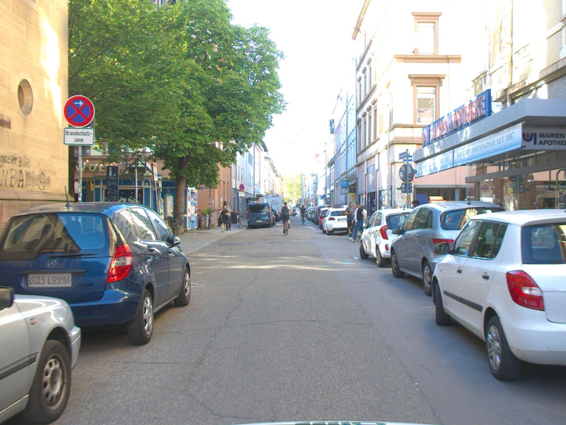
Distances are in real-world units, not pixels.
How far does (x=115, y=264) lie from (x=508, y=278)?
4.00 m

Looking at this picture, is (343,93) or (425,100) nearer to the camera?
(425,100)

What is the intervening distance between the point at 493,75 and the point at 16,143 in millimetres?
12636

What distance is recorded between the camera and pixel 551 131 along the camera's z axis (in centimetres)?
1115

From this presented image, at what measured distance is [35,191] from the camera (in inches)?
545

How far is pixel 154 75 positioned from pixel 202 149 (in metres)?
7.81

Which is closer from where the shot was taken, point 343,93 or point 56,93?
point 56,93

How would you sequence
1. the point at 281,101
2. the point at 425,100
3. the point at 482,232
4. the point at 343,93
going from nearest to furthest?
1. the point at 482,232
2. the point at 281,101
3. the point at 425,100
4. the point at 343,93

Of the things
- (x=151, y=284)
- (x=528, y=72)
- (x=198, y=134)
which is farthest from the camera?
(x=198, y=134)

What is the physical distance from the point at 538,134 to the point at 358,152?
39358mm

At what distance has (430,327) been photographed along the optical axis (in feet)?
24.2

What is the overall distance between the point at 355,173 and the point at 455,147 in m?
38.3

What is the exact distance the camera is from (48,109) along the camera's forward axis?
14.5 m

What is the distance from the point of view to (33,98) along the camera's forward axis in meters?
13.6

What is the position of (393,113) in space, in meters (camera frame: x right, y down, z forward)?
(6.46, -5.48, 33.01)

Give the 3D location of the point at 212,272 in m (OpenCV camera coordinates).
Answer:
(-1.70, 1.38, 13.89)

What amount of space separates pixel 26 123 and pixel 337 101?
59.3 metres

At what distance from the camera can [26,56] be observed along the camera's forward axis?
13.2 meters

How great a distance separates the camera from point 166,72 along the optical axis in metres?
18.2

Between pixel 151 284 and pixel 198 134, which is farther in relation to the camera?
pixel 198 134

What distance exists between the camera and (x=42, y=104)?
1418 centimetres

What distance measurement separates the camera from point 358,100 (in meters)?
50.2

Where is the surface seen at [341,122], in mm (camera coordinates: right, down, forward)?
(7264, -10665, 70470)
